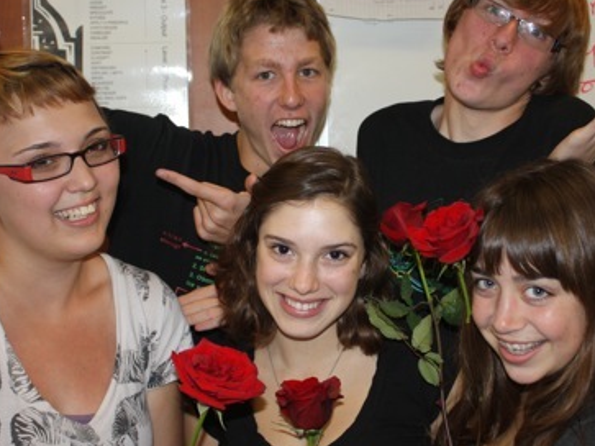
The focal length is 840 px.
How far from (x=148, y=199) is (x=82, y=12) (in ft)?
3.04

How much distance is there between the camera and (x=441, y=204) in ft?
6.97

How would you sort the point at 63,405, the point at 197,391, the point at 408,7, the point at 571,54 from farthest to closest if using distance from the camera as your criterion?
the point at 408,7
the point at 571,54
the point at 63,405
the point at 197,391

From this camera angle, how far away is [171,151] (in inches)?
92.1

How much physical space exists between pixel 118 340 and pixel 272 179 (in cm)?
47

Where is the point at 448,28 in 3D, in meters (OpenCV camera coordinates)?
(0.42, -0.54, 2.32)

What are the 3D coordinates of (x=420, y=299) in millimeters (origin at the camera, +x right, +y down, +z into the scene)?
(285, 177, 1922)

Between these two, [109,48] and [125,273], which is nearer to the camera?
[125,273]

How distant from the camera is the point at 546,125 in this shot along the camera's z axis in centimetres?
213

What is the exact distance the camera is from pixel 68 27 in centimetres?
288

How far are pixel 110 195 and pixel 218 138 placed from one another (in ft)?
2.52

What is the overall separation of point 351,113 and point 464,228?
5.02ft

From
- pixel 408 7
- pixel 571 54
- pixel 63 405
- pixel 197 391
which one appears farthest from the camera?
pixel 408 7

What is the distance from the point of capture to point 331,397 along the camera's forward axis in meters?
1.41

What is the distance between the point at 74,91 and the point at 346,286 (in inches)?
26.9

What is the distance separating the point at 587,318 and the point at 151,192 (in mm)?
1267

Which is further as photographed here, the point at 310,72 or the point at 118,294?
the point at 310,72

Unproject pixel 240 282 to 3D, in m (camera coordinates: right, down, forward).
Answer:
(-0.13, 0.14, 1.94)

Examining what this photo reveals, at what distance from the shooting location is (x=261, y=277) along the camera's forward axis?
1807mm

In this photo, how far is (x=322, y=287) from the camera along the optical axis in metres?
1.75

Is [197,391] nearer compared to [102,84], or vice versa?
[197,391]

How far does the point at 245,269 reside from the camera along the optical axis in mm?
1936

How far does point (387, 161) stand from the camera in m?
2.29
